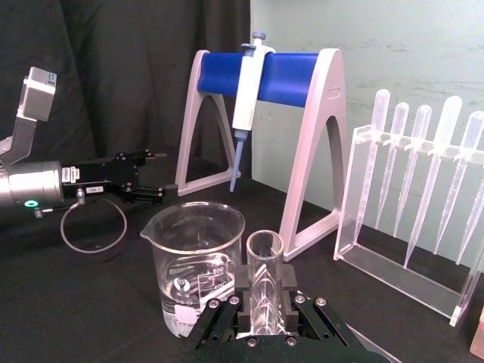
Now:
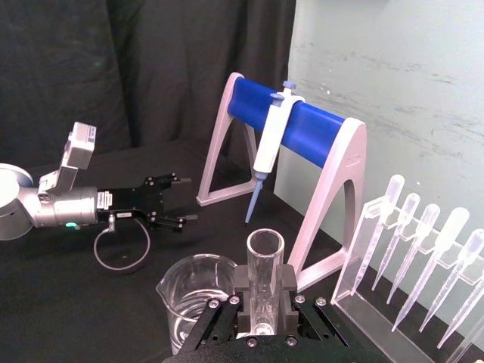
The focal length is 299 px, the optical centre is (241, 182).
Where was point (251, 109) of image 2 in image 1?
[222, 78]
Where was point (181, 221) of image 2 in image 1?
[160, 191]
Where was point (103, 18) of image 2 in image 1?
[58, 19]
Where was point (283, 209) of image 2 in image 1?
[265, 190]
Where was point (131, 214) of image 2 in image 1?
[102, 188]
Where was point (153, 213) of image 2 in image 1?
[128, 184]
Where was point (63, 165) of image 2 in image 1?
[18, 117]
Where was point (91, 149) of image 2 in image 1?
[51, 92]
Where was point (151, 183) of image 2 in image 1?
[123, 158]
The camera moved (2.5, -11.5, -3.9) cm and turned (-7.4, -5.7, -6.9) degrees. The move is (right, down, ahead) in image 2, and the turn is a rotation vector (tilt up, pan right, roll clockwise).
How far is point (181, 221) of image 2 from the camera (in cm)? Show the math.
Match in image 1: (160, 191)
Lens distortion: small
Corrected for the turn = (160, 191) rotated by (7.4, 5.7, 6.9) degrees = (193, 145)
Shift in y = 145 - 221 = -76 px
Pixels from centre = 145 - 182 = -37 px
Depth = (focal length · move down - pixels from centre · move ahead) / shift = (299 · (-11.5) - (-37) · (-3.9)) / (-76) = (-3438.5 - 144.3) / (-76) = -3582.8 / (-76) = 47.1 cm
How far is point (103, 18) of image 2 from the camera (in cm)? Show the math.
Match in image 1: (58, 19)
Lens distortion: small
Corrected for the turn = (58, 19) rotated by (7.4, 5.7, 6.9) degrees = (106, -45)
Shift in y = -45 - 18 = -63 px
Pixels from centre = -45 - 182 = -227 px
Depth = (focal length · move down - pixels from centre · move ahead) / shift = (299 · (-11.5) - (-227) · (-3.9)) / (-63) = (-3438.5 - 885.3) / (-63) = -4323.8 / (-63) = 68.6 cm
